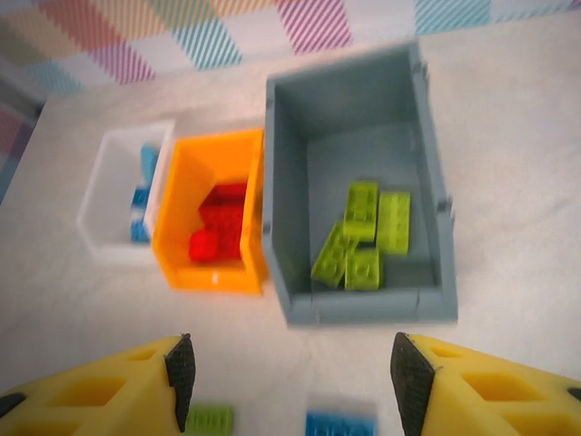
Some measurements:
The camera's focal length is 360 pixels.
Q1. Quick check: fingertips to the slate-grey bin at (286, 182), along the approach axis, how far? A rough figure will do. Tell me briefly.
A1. Around 28 centimetres forward.

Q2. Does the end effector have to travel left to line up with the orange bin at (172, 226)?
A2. Yes

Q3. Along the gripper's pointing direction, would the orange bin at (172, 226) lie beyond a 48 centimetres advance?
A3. No

